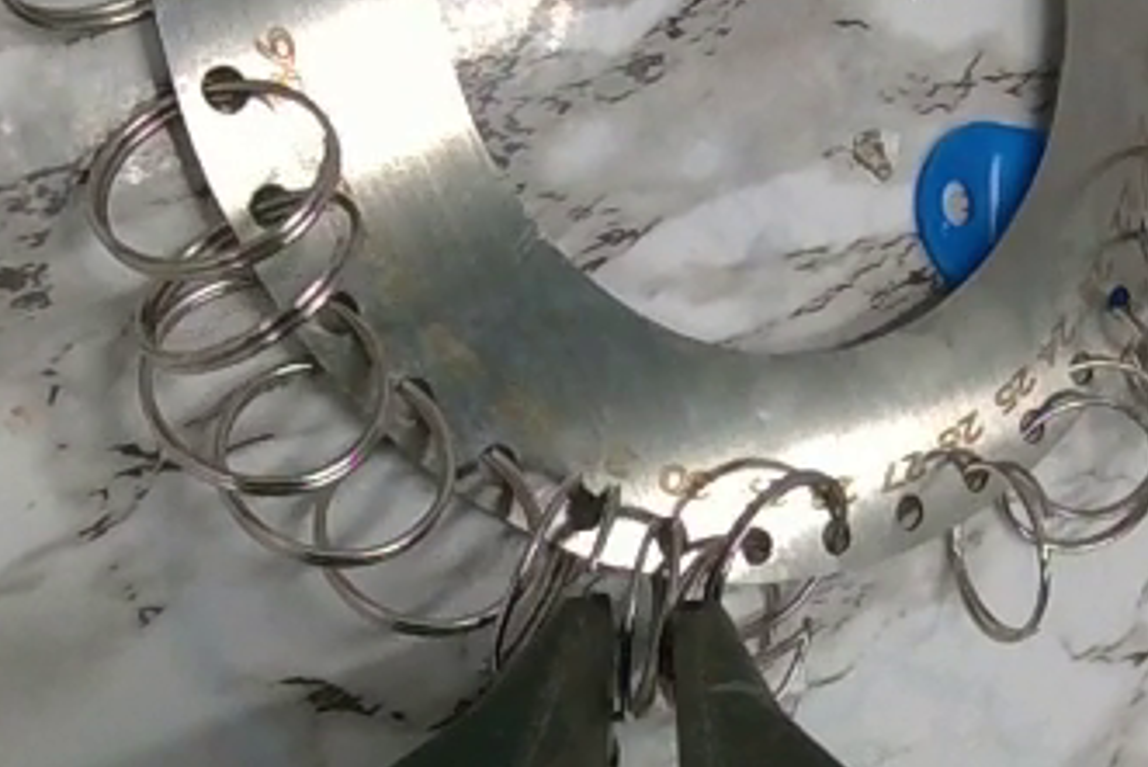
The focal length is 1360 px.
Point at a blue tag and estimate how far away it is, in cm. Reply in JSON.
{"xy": [979, 171], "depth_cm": 17.8}
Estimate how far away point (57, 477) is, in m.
0.12
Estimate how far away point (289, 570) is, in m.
0.14
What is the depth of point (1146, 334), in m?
0.19
